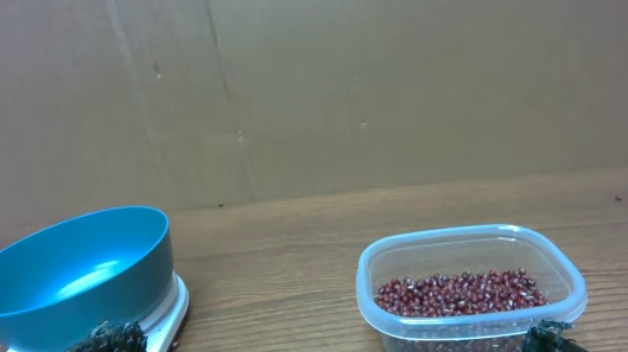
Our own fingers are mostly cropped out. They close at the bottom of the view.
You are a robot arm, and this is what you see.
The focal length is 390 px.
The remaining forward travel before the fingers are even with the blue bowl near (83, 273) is 26.7 cm.
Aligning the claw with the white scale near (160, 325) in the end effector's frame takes 16.4 cm to the left and 18.1 cm down.
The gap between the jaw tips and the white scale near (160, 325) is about 32.0 cm.
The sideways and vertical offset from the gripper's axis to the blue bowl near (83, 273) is 27.1 cm to the left and 16.6 cm down.
